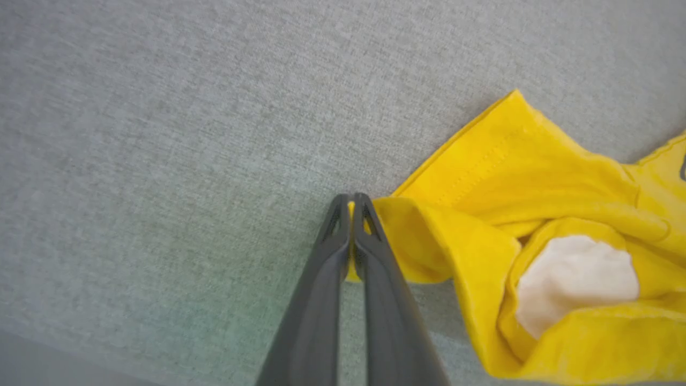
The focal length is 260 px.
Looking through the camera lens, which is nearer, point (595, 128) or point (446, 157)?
point (446, 157)

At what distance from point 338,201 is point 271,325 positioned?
5.3cm

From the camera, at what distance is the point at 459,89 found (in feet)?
0.379

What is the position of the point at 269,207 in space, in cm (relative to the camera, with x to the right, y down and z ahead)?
(-2.7, 0.9, 9.7)

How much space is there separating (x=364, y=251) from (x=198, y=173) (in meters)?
0.066

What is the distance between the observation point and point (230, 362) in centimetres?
9.5

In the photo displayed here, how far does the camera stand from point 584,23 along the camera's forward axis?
13.9 centimetres

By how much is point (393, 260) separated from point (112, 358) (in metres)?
0.108

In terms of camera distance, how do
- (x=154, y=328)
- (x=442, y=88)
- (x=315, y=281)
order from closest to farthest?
(x=315, y=281) → (x=154, y=328) → (x=442, y=88)

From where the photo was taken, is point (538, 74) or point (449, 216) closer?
point (449, 216)

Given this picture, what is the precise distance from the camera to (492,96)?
0.388 feet

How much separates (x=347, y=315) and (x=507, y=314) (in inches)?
2.33

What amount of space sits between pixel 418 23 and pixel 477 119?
5.2 cm

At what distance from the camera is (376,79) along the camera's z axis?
0.109 metres

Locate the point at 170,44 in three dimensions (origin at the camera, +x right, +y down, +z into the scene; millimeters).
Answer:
(-64, -52, 96)

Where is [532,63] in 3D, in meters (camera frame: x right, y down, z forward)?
(0.094, -0.059, 0.126)

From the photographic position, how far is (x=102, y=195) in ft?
0.289

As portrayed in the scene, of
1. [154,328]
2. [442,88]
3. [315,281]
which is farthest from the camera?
[442,88]

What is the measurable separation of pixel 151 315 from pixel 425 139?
0.124m

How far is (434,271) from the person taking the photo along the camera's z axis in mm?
99

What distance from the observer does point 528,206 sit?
0.099 metres

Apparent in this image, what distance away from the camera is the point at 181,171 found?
0.305 ft

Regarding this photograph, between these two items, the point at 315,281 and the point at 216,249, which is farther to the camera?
the point at 216,249
